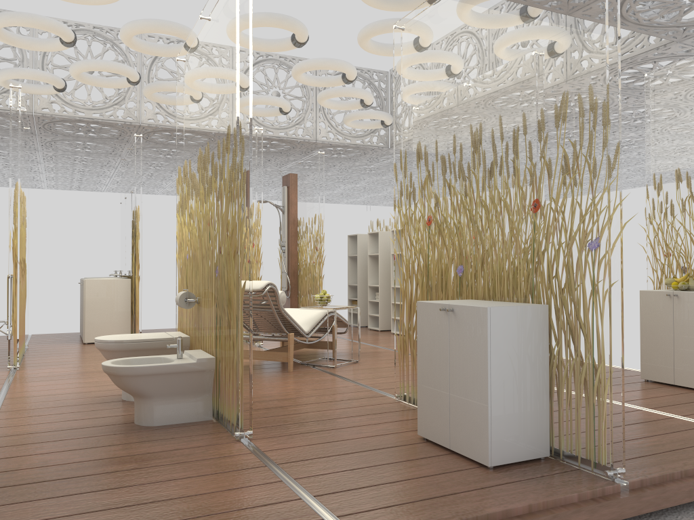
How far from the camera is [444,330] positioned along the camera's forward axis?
2978mm

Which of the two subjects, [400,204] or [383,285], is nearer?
[400,204]

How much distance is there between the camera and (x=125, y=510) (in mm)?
2237

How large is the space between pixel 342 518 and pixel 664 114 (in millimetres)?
4509

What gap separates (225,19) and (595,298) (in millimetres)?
2466

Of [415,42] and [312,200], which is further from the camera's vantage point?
[312,200]

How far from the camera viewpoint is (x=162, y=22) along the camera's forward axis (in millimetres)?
5257

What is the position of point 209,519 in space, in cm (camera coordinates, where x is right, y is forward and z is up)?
(-49, 215, -93)

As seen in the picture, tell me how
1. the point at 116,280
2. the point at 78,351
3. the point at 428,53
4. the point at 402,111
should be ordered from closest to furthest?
the point at 428,53 → the point at 402,111 → the point at 78,351 → the point at 116,280

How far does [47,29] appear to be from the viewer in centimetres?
523

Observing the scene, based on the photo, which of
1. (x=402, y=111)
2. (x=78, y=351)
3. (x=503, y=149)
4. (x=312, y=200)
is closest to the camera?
(x=503, y=149)

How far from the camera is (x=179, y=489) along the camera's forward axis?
2.46m

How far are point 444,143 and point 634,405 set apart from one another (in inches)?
84.2

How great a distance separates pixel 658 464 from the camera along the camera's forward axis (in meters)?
2.76

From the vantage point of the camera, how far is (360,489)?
244 centimetres

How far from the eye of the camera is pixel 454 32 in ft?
11.6

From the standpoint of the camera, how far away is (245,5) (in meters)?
3.28

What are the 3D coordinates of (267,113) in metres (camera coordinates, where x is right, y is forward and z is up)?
(-1.08, 8.14, 1.99)

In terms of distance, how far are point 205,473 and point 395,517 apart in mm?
929

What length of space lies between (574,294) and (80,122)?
6.88m

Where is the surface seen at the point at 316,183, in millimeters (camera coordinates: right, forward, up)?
(-445, 8668, 1109)

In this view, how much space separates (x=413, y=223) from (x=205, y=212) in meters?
1.35

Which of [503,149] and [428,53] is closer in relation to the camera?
[503,149]
